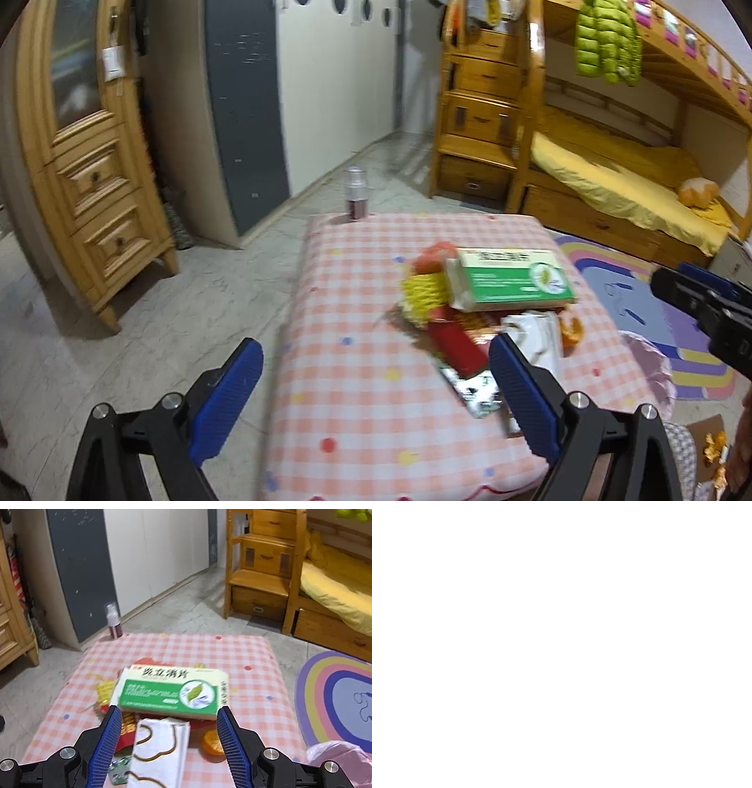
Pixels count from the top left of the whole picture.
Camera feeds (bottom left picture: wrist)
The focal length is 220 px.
1. Determine the distance from the green-and-white medicine box located at [171, 693] to the pink checked table located at [247, 665].
About 221 mm.
2. Of the two, the orange peel located at [209, 742] and the pink checked table located at [247, 665], which is closest to the camera?
The orange peel.
3. Actual length of the green-and-white medicine box located at [171, 693], please.
About 164 mm.
4. The green-and-white medicine box located at [171, 693] is how far from the camera?
About 297 mm.
